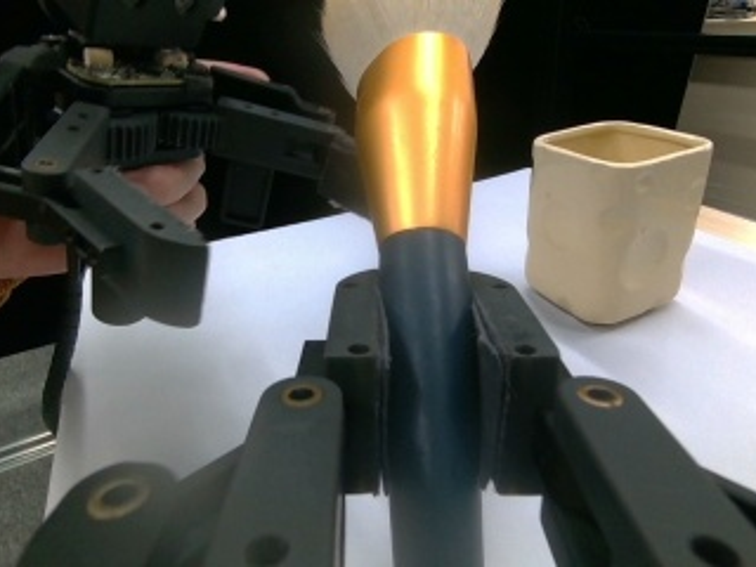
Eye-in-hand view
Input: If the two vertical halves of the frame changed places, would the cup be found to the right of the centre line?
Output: no
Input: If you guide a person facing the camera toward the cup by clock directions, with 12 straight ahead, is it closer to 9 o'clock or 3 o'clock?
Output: 9 o'clock
